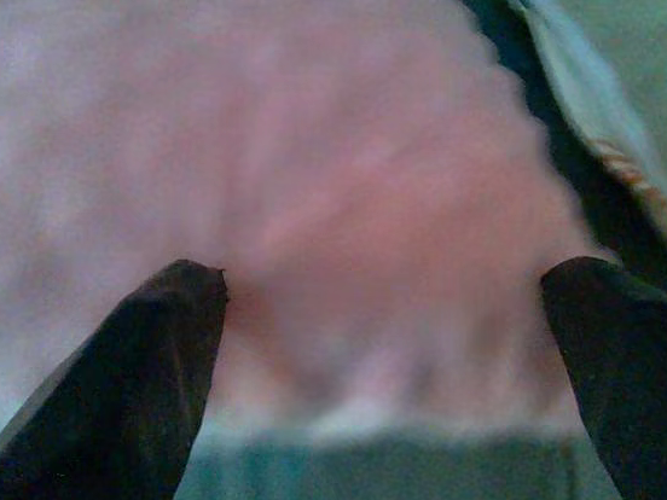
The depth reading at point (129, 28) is 13.2 centimetres.
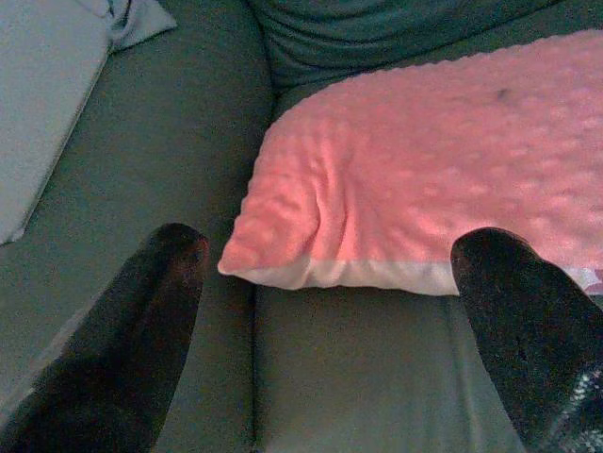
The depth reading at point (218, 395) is 25.8 centimetres.
